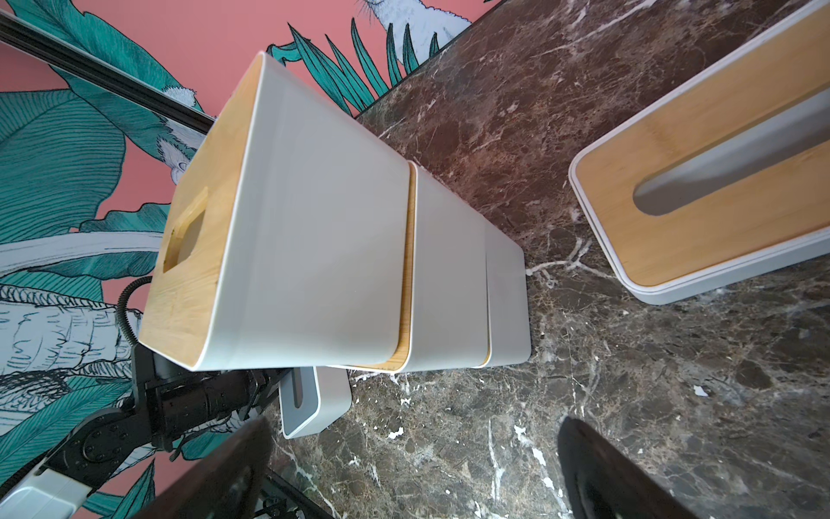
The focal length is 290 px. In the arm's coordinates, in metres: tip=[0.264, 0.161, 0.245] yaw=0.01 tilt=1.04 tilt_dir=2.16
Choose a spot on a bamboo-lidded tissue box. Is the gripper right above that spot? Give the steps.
Bamboo-lidded tissue box: pixel (304, 254)
Spot straight below the gripper: (592, 400)
Gap right in the image ≈ -0.041 m
Gap up in the image ≈ 0.062 m
Image right, in the arm's axes = (cos(yaw), sin(yaw)) = (cos(0.01), sin(0.01)) = (1.000, 0.010)
Image up, in the arm's axes = (-sin(yaw), cos(yaw)) = (-0.010, 1.000)
Move = gap right × image right + gap up × image up = -0.041 × (1.000, 0.010) + 0.062 × (-0.010, 1.000) = (-0.042, 0.062) m
Target = tip + move = (0.264, 0.161) + (-0.042, 0.062) = (0.222, 0.223) m
Distance to move = √((-0.042)² + 0.062²) = 0.075 m
Lined up (within 0.02 m)? 0.075 ≥ 0.02, so no
